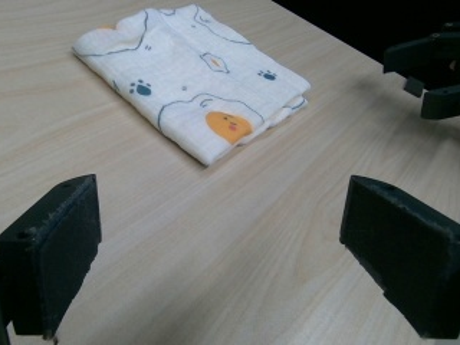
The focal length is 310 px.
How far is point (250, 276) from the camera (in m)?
0.155
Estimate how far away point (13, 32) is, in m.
0.240
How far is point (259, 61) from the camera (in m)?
0.283
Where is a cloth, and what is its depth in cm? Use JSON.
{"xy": [194, 76], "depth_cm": 23.9}
